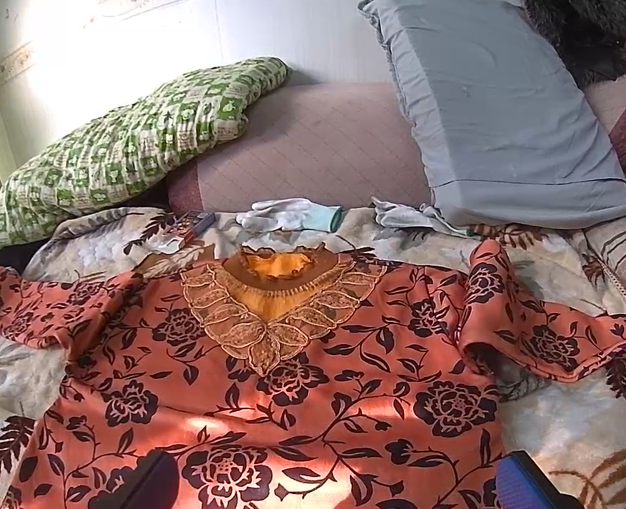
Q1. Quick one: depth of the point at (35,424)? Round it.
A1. 12 inches

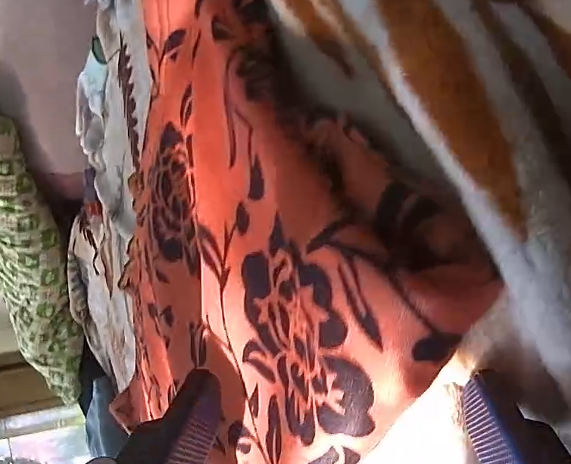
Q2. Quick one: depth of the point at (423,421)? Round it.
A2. 5 inches

